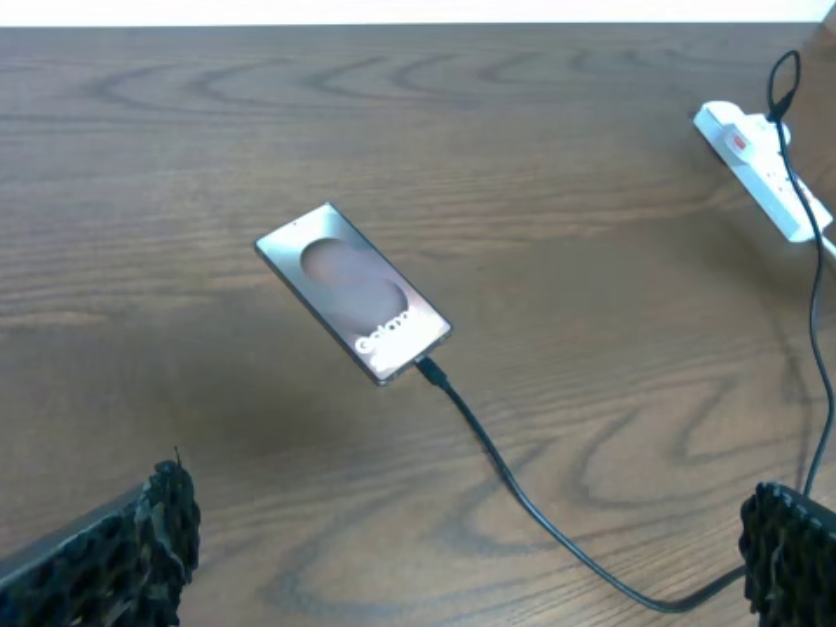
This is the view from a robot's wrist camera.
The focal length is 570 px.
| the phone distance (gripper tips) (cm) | 36 |
